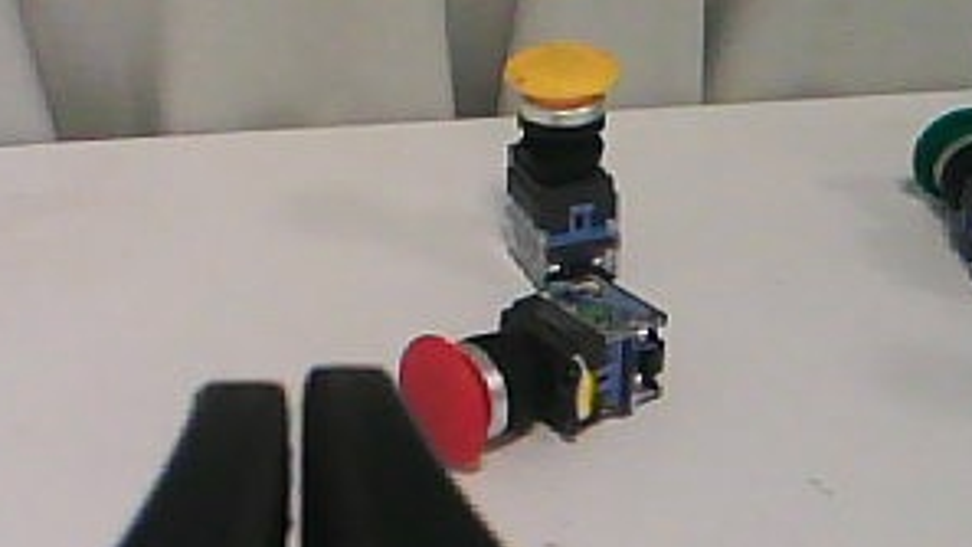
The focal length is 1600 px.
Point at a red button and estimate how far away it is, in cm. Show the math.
Pixel: (443, 384)
Edge pixels: (414, 340), (482, 452)
Apparent size = sqrt((482 - 414)^2 + (452 - 340)^2) = 131 px
True size ≈ 3.7 cm
Distance from the camera = focal length * true size / apparent size = 1600 * 3.7 / 131 = 45.2 cm
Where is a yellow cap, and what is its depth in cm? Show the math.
Pixel: (561, 73)
Edge pixels: (505, 76), (616, 76)
Apparent size = 616 - 505 = 111 px
True size ≈ 3.7 cm
Distance from the camera = focal length * true size / apparent size = 1600 * 3.7 / 111 = 53.3 cm
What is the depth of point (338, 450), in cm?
10.3
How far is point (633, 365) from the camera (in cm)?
48.1
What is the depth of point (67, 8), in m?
0.687
